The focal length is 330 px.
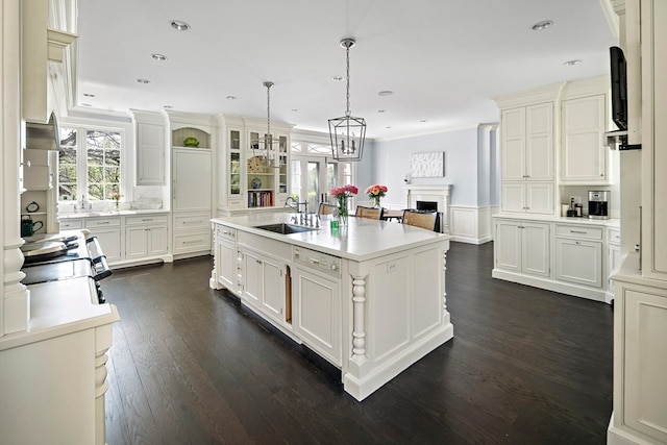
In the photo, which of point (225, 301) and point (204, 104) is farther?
point (204, 104)

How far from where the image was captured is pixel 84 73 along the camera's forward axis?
152 inches

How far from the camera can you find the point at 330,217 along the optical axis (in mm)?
4031

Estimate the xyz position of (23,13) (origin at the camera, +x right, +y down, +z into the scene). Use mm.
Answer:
(-1102, -745, 1184)

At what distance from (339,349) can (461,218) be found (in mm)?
6266

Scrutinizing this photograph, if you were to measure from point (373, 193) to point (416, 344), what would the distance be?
371 cm

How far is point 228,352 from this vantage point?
2658 millimetres

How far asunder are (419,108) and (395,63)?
2273 millimetres

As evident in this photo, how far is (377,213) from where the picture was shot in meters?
4.38

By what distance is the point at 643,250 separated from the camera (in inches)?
59.4

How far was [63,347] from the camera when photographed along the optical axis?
117cm

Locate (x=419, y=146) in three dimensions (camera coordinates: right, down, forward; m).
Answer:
(2.17, -1.92, 8.41)

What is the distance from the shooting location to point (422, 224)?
3.50 m

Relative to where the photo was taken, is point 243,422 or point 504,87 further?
point 504,87

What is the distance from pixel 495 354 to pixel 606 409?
728 mm

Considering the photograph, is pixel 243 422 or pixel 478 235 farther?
pixel 478 235

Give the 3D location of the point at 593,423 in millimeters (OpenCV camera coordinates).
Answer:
(1436, 1111, 1839)

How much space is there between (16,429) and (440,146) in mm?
8165

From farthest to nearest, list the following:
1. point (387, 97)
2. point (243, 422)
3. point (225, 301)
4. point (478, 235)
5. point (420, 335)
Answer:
1. point (478, 235)
2. point (387, 97)
3. point (225, 301)
4. point (420, 335)
5. point (243, 422)

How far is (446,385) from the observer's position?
221cm

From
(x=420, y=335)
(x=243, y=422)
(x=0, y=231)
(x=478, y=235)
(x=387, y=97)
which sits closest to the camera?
(x=0, y=231)

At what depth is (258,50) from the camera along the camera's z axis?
3266mm

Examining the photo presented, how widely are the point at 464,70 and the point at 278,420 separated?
3928 millimetres
